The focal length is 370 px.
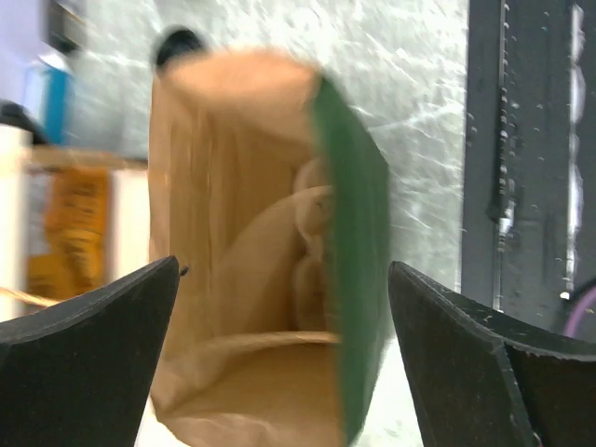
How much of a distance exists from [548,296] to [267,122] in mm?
326

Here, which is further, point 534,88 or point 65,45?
point 65,45

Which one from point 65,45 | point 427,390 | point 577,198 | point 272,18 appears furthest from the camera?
point 65,45

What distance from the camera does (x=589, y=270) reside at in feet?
1.156

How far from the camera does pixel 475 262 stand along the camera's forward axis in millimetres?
396

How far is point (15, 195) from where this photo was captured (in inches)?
14.31

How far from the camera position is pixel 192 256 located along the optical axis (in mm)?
254

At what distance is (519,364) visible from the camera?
0.205 ft

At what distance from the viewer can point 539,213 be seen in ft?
1.223

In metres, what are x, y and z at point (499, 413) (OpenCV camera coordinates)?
(0.039, 0.036, 0.069)

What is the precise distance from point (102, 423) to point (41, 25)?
80.8 cm

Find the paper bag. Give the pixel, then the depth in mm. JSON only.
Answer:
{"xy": [242, 186], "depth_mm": 319}

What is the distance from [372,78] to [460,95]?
0.351 feet

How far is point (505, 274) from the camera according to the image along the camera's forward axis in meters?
0.383

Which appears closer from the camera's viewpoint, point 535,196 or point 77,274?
point 535,196

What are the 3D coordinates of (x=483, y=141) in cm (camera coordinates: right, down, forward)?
(20.7, -9.4, 40.0)

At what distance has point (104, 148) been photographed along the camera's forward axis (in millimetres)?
627

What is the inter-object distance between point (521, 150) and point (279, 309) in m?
0.308
